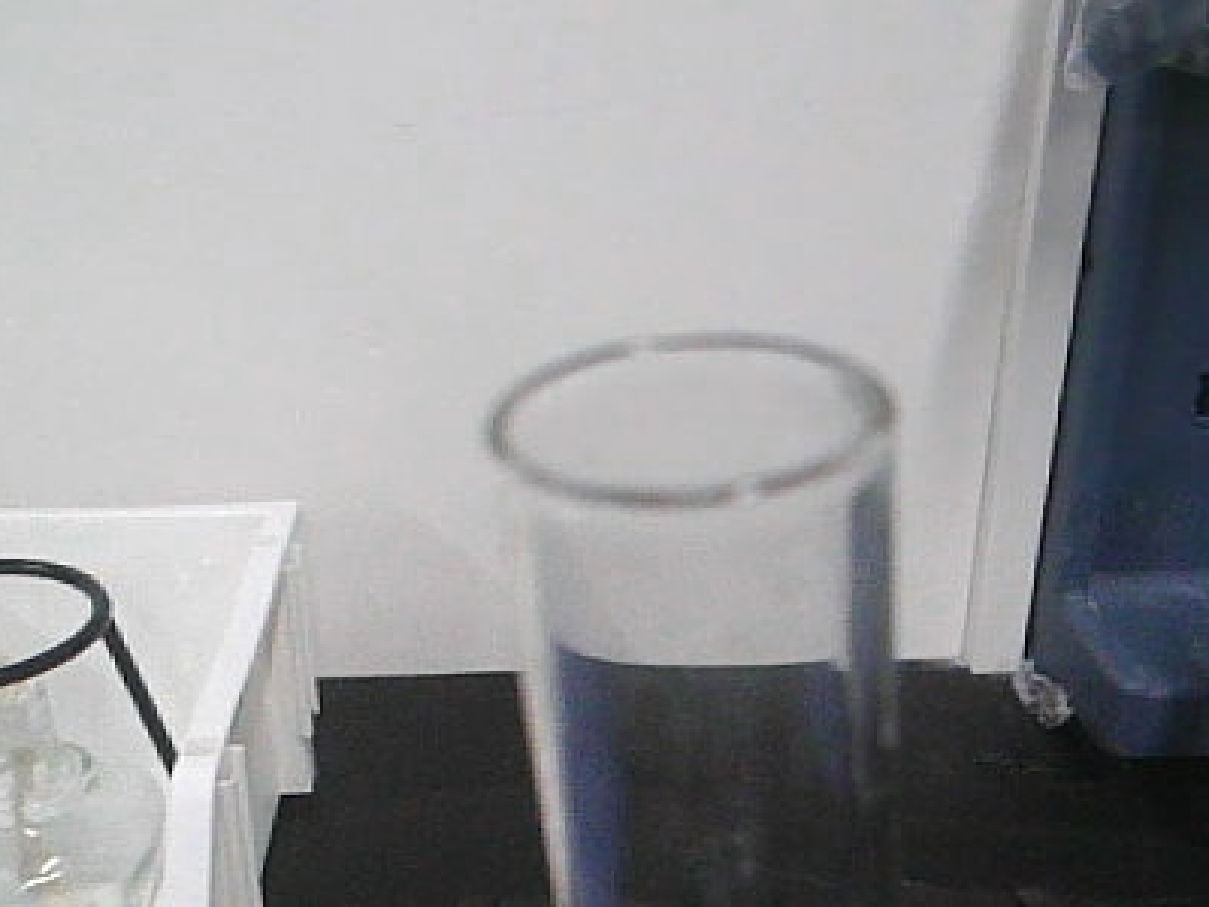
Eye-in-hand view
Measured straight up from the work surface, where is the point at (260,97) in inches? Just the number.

9.6

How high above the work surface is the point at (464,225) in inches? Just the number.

7.8

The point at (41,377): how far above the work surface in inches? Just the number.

5.4

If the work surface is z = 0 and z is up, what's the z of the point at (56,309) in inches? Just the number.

6.4

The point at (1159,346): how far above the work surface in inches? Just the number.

6.2

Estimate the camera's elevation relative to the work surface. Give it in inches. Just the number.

13.9

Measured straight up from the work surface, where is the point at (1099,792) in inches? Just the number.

0.0

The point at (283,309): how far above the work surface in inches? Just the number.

6.5

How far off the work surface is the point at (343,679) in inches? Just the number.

0.0

